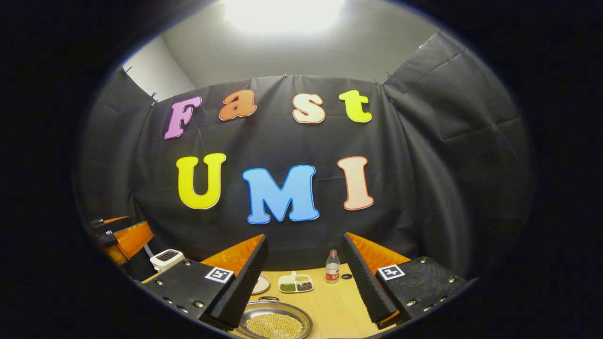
In this picture, how far from the camera is pixel (401, 142)? Roughly is fine.
Answer: 73 cm.
Range to pixel (395, 249)? Roughly is fine.
Answer: 71 cm.
Could you work out the distance between pixel (215, 195) and pixel (254, 187)? Roughly is fine.
Answer: 22 cm.
If you stretched a string from pixel (401, 142) straight to pixel (411, 230), how long would it be? Roughly is fine.
Answer: 59 cm.
Camera distance of pixel (215, 195)? Roughly is fine.
Answer: 71 cm.
